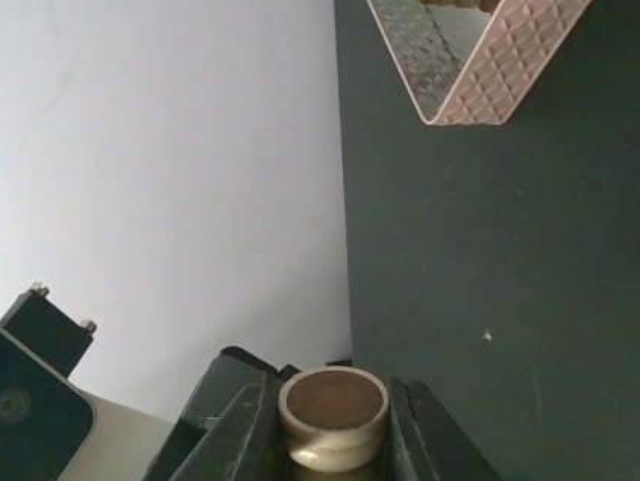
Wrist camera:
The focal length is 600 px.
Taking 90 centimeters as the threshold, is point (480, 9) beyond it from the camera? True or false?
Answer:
false
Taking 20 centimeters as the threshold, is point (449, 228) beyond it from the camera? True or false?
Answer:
true
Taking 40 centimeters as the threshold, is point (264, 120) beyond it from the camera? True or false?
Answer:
true
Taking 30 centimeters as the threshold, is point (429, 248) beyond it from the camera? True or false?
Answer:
true
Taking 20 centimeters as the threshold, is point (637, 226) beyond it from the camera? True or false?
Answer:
true
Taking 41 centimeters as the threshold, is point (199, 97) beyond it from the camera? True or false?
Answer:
true
